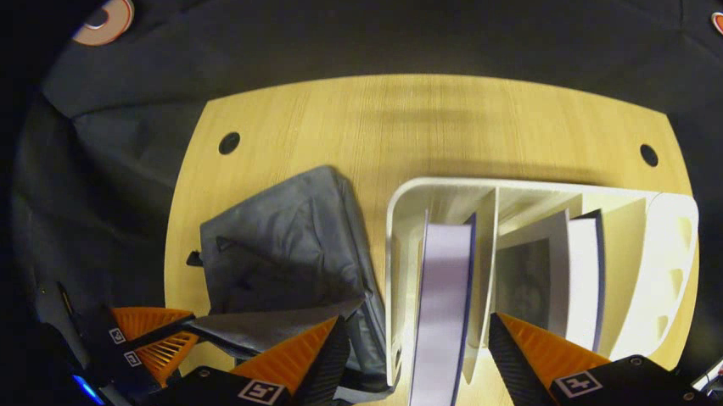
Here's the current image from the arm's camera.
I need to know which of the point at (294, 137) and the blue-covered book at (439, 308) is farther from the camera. the point at (294, 137)
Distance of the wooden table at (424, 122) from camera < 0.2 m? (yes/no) no
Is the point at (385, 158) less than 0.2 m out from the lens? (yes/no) no
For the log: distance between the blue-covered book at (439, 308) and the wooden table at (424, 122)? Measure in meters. around 0.372 m
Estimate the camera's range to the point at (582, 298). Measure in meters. around 0.115 m
